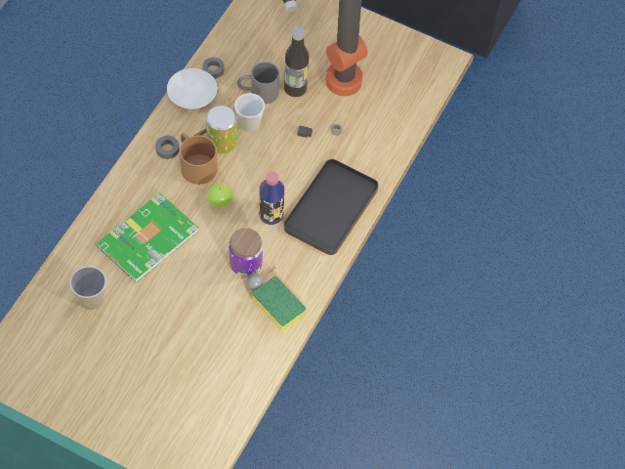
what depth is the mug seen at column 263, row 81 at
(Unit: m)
3.69

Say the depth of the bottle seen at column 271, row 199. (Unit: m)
3.38

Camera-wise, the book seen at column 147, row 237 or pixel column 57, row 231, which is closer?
book seen at column 147, row 237

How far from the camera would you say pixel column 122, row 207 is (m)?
3.49

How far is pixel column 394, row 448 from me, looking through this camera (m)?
4.00

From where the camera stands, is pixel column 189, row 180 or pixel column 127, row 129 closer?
pixel column 189, row 180

